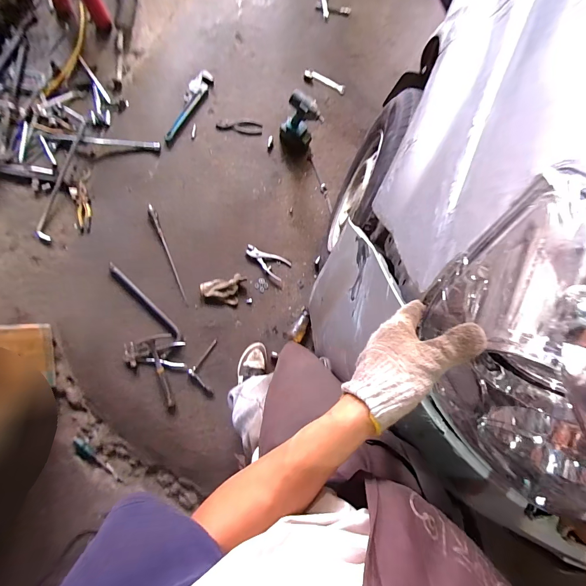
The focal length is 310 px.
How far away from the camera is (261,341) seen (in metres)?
1.34

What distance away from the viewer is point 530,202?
0.27 meters

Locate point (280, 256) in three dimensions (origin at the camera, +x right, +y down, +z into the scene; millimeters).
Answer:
(-54, -163, 1385)

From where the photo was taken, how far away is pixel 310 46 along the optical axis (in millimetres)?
1465

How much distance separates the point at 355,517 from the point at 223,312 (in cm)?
112.0

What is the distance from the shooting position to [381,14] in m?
1.51

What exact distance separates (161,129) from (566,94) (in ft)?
4.83

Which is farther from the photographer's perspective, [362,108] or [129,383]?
[362,108]

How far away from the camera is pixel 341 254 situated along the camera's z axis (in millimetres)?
602

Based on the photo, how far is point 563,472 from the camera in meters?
0.36

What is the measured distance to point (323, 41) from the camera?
147.7cm

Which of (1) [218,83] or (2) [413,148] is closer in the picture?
(2) [413,148]

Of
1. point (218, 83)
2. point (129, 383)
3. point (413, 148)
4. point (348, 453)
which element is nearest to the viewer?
point (348, 453)

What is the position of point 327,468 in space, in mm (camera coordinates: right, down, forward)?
(32, 164, 294)

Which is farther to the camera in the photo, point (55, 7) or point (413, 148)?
point (55, 7)

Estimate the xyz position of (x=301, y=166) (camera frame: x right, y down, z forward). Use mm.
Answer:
(38, -571, 1421)

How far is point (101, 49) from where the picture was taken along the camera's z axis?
1339 mm

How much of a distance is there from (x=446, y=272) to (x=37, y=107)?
168.1 cm

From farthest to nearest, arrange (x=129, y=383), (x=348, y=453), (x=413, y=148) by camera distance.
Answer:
(x=129, y=383)
(x=413, y=148)
(x=348, y=453)

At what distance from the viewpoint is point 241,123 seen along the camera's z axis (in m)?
1.40

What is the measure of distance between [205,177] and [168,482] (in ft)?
4.34

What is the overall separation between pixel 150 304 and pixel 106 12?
1.25 m

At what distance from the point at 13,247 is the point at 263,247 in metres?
1.03
